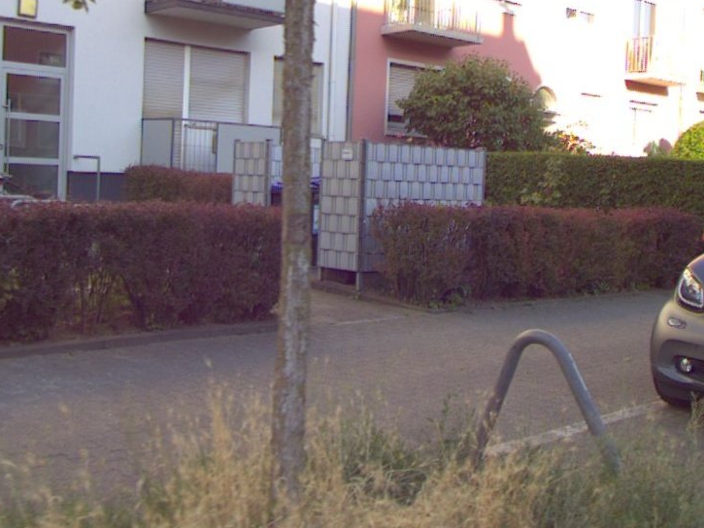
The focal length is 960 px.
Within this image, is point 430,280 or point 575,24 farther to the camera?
point 575,24

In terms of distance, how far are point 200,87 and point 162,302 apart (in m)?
9.77

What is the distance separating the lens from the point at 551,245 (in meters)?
11.3

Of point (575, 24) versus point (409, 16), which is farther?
point (575, 24)

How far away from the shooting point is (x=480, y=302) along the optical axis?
10.5 m

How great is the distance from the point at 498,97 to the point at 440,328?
9.94 meters

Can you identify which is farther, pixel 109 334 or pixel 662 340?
pixel 109 334

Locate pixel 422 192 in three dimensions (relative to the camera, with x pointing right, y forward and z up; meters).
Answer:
(0.82, 11.40, 0.81)

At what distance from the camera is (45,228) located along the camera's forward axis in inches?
269

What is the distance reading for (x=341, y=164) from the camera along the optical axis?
35.9 feet

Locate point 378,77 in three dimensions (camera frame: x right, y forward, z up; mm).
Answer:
(533, 19737, 3700)

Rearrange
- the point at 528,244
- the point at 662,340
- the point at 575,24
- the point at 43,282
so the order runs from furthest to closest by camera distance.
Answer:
the point at 575,24 → the point at 528,244 → the point at 43,282 → the point at 662,340

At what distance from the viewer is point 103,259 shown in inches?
288

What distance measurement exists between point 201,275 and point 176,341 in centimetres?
59

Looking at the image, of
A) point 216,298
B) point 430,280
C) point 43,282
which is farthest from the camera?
point 430,280

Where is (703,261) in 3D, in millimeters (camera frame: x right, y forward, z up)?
(2288, 6528, 23)

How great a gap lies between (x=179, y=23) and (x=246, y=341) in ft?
32.3

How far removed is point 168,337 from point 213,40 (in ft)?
33.3

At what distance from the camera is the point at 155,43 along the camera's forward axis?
1614 cm

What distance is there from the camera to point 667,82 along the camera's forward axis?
2771 cm

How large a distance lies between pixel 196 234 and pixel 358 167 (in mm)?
3329

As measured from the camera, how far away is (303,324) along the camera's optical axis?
8.67 metres

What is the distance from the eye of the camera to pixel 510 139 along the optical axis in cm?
1829
